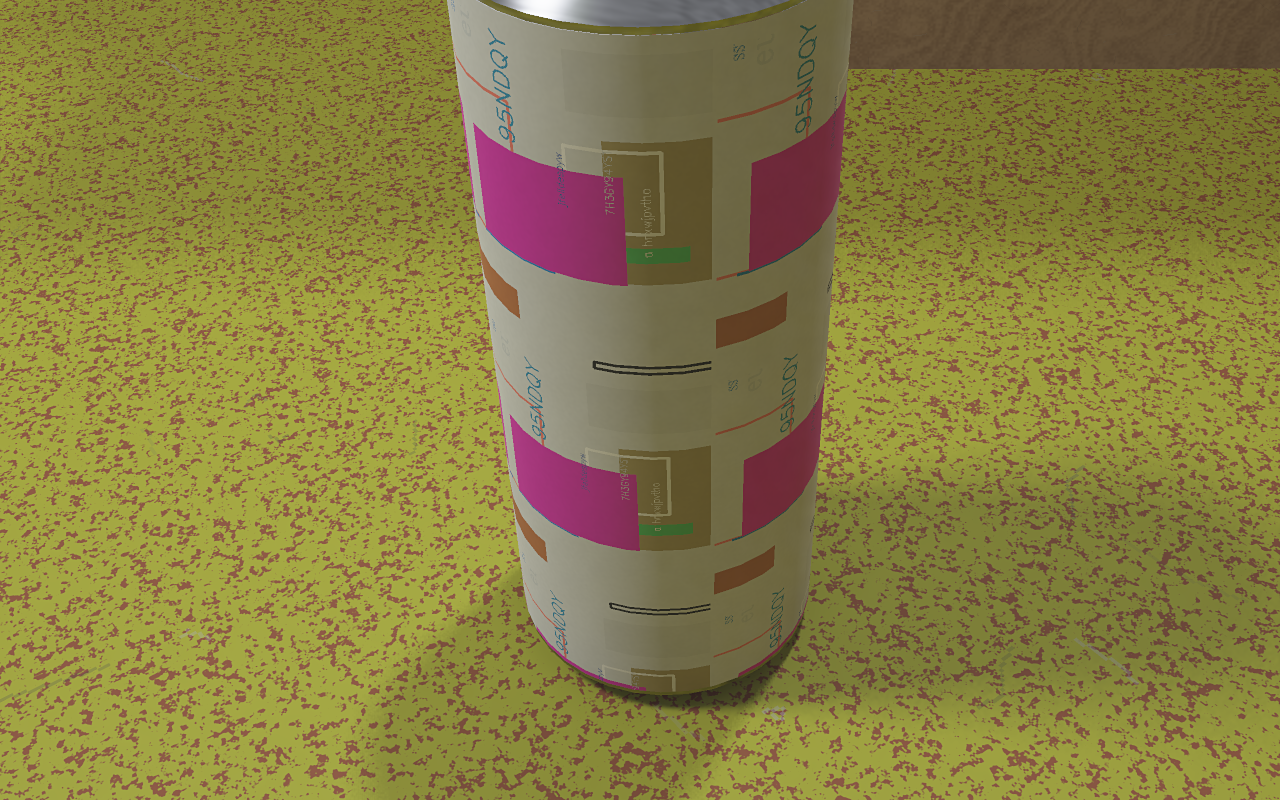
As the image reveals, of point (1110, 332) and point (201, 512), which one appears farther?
point (1110, 332)

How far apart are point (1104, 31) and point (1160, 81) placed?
0.85 inches

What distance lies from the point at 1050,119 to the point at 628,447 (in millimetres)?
231

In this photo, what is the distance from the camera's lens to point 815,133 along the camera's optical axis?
18.2 centimetres

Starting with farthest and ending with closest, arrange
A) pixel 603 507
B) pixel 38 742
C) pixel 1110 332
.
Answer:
1. pixel 1110 332
2. pixel 38 742
3. pixel 603 507

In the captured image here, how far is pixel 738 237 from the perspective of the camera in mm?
183

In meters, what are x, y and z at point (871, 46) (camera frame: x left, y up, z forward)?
(-0.067, 0.102, 0.407)

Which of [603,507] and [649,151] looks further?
[603,507]

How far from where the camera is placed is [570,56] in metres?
0.165

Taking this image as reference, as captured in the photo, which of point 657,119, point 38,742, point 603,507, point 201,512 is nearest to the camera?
point 657,119

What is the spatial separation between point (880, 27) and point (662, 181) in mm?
251

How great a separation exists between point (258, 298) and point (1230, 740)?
0.231m

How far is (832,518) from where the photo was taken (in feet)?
0.920

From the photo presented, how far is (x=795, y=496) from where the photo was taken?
227 millimetres

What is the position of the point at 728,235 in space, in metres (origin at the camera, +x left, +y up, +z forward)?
(-0.011, 0.021, 0.182)

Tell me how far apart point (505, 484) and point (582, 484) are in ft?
0.256

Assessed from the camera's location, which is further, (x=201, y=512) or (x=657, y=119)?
(x=201, y=512)

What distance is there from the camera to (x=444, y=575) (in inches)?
10.72

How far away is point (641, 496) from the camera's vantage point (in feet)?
0.697

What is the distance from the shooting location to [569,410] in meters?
0.205

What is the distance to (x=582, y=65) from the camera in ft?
0.543

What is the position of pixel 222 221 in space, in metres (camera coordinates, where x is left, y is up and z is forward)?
(0.107, 0.046, 0.364)

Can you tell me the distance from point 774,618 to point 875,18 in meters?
0.220
